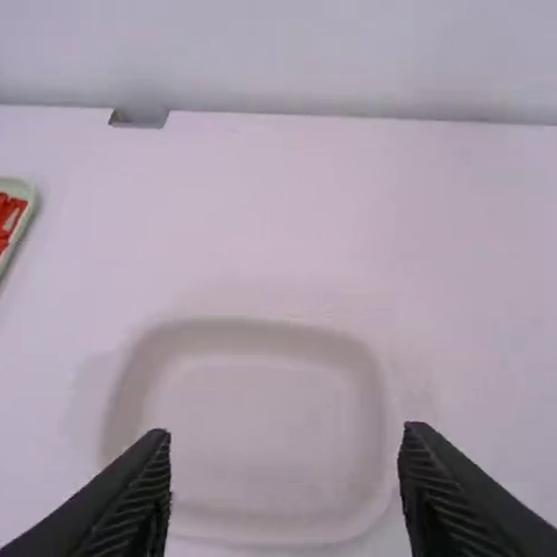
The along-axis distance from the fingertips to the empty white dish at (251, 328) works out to 22.0 centimetres.
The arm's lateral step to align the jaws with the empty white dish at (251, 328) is 2.7 centimetres left.
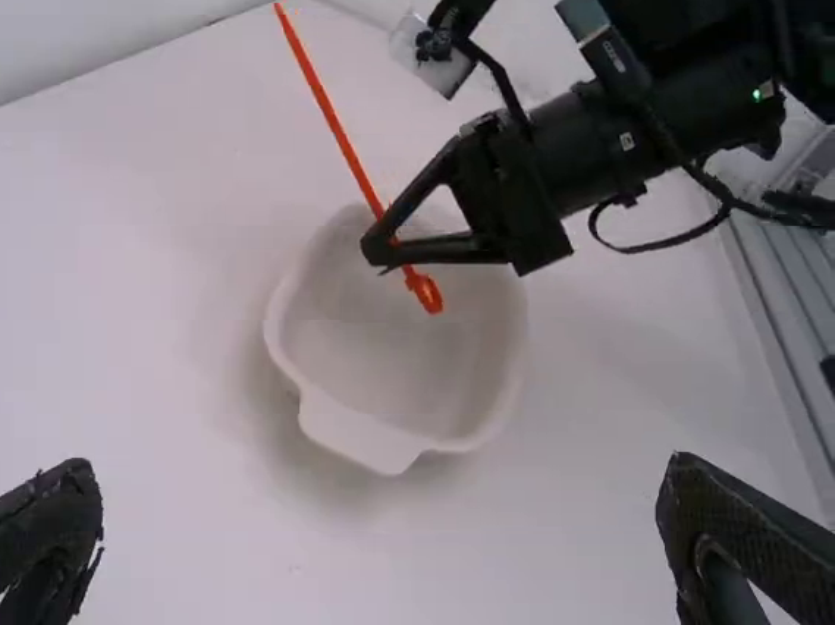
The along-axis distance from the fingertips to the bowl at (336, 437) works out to 13.3 centimetres.
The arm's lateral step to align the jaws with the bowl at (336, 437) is 1.9 centimetres left.
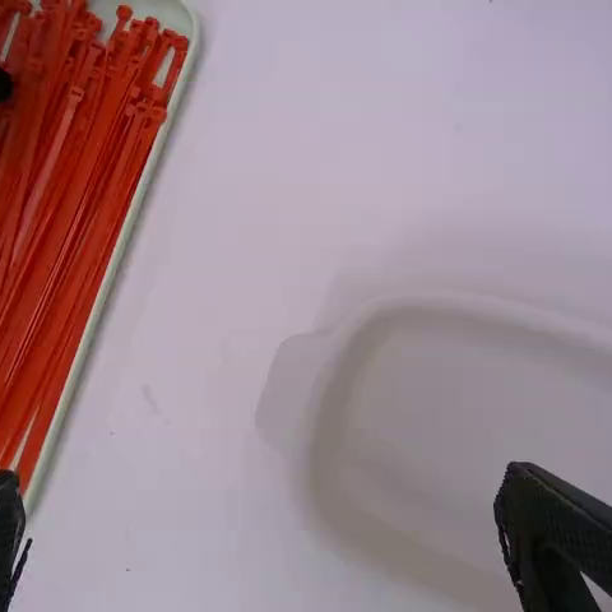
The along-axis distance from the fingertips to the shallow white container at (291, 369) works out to 14.2 centimetres.
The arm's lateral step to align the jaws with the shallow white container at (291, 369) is 1.4 centimetres right.
